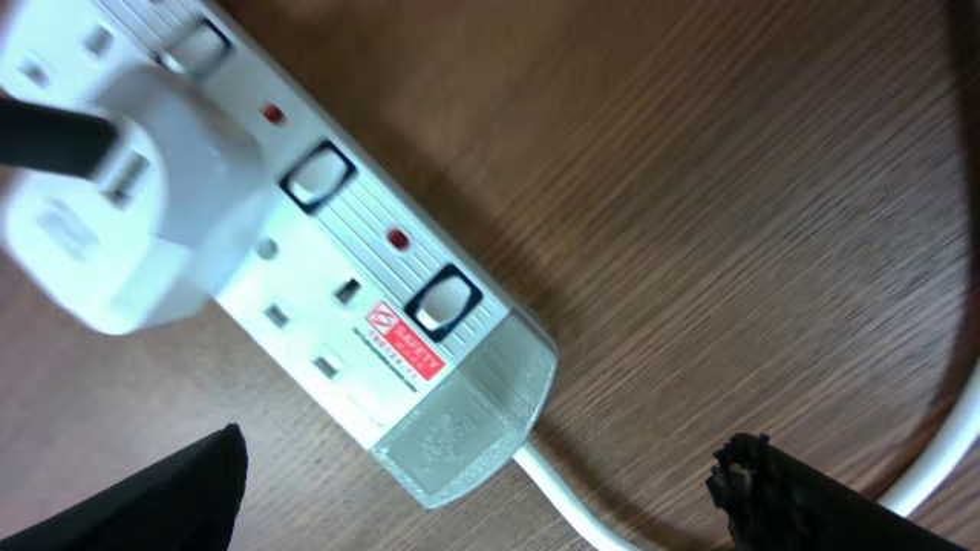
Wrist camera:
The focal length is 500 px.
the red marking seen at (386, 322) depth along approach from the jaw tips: 60 mm
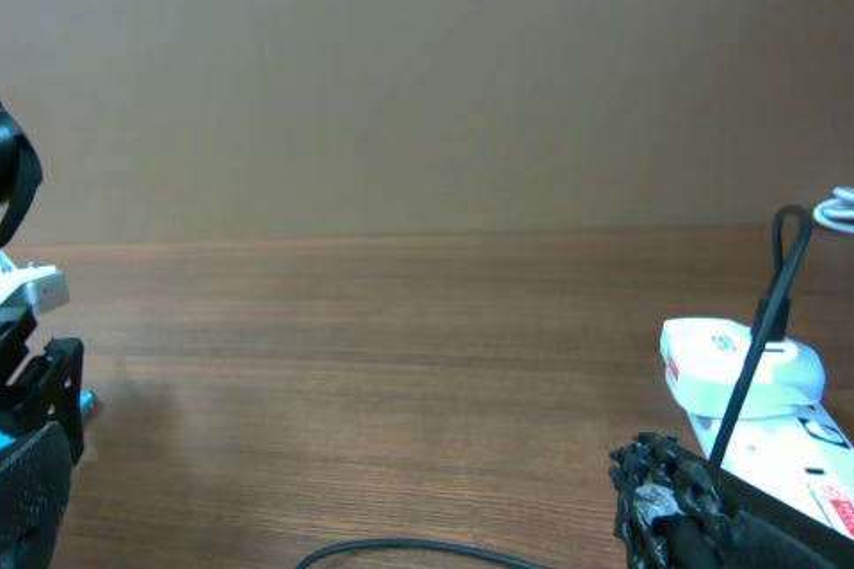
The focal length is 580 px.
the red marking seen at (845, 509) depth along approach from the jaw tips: 110 mm
